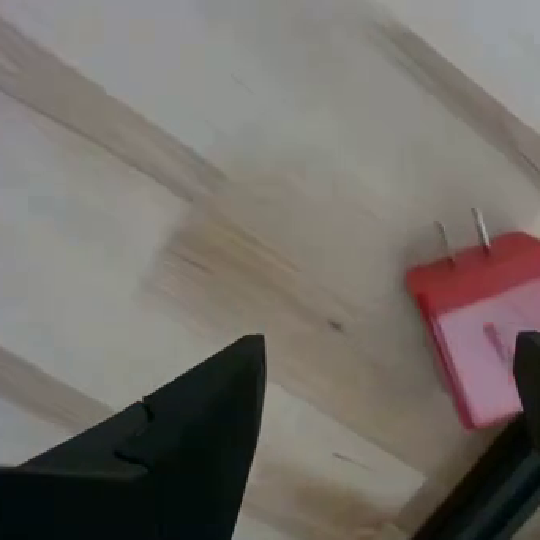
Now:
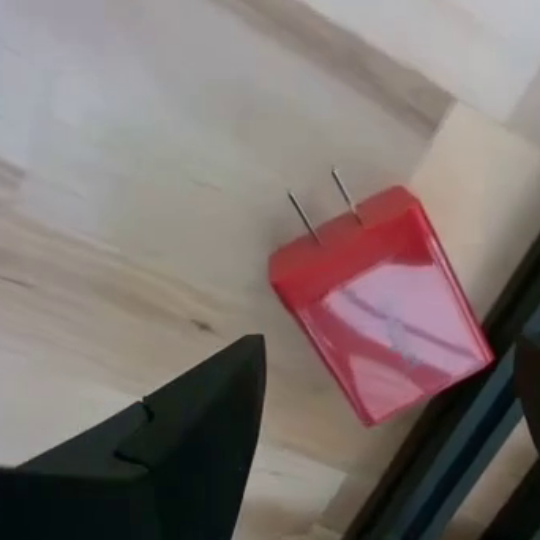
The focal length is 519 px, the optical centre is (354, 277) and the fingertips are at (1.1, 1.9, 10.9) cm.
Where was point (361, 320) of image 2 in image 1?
[482, 334]
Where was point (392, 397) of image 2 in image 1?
[498, 405]
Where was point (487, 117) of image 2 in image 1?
out of view
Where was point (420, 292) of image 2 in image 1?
[533, 318]
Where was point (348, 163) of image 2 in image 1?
[484, 205]
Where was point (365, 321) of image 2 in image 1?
[485, 335]
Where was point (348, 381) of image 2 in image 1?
[461, 386]
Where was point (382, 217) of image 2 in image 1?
[507, 252]
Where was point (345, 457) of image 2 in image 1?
[431, 459]
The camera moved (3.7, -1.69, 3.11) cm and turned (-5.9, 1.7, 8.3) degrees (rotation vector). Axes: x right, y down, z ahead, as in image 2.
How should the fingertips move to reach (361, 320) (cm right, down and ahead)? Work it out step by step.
Match in image 1: (482, 334)
Lens distortion: small
Corrected for the turn = (482, 334) rotated by (5.9, -1.7, -8.3) degrees = (468, 263)
Shift in x = 468 - 361 = 107 px
Pixels from centre = 468 - 354 = 114 px
Depth = (focal length · move right - pixels from centre · move ahead) / shift = (519 · 3.7 - 114 · 3.11) / 107 = (1920.3 - 354.54) / 107 = 1565.76 / 107 = 14.6 cm
Right of the camera = (x - centre x) · depth / focal length = (361 - 354) · 14.6 / 519 = 0.2 cm
Down from the camera = (y - centre y) · depth / focal length = (320 - 277) · 14.6 / 519 = 1.2 cm
Offset = (right, down, depth) - fingertips = (0.2, 1.2, 14.6) - (1.1, 1.9, 10.9) = (-0.9, -0.7, 3.7) cm
Between the fingers? no
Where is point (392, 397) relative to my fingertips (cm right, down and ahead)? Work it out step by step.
Match in image 1: (498, 405)
Lens distortion: small
Corrected for the turn = (498, 405) rotated by (5.9, -1.7, -8.3) degrees = (492, 329)
Shift in x = 492 - 392 = 100 px
Pixels from centre = 492 - 354 = 138 px
Depth = (focal length · move right - pixels from centre · move ahead) / shift = (519 · 3.7 - 138 · 3.11) / 100 = (1920.3 - 429.18) / 100 = 1491.12 / 100 = 14.9 cm
Right of the camera = (x - centre x) · depth / focal length = (392 - 354) · 14.9 / 519 = 1.1 cm
Down from the camera = (y - centre y) · depth / focal length = (397 - 277) · 14.9 / 519 = 3.4 cm
Offset = (right, down, depth) - fingertips = (1.1, 3.4, 14.9) - (1.1, 1.9, 10.9) = (0.0, 1.5, 4.0) cm
Between the fingers? no
